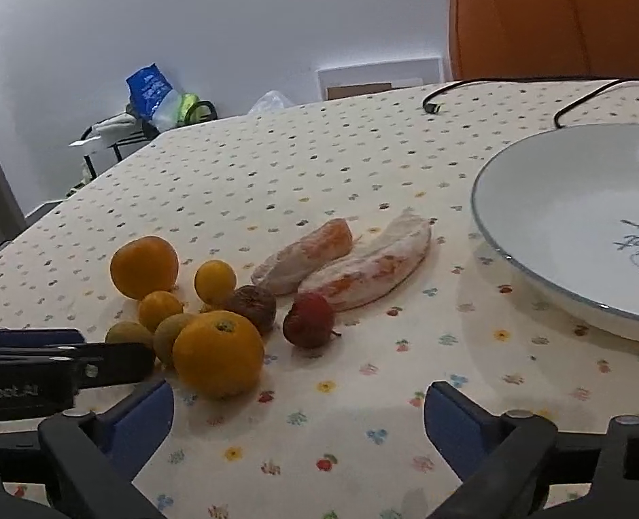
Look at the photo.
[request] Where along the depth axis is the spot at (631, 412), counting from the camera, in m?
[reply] 0.161 m
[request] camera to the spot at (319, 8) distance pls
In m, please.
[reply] 1.683 m
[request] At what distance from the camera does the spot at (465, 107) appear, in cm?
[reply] 48.8 cm
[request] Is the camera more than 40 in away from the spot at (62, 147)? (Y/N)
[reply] Y
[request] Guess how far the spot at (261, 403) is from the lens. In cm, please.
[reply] 20.9 cm
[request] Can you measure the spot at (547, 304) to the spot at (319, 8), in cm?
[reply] 173.4 cm
